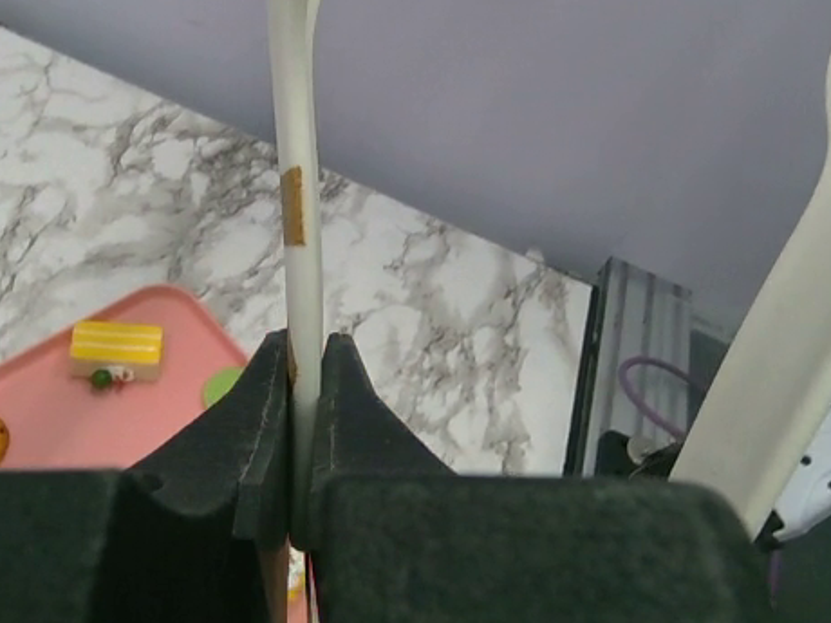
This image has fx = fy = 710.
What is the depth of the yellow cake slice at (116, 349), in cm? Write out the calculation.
True size ≈ 6.5 cm
Edges: (71, 347), (161, 352)
Apparent size = √((161 - 71)² + (352 - 347)²) = 90 px
Depth = focal length · true size / apparent size = 710 · 6.5 / 90 = 51.3 cm
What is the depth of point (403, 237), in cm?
70.2
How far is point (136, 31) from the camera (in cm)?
74.7
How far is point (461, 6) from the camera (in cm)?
60.4
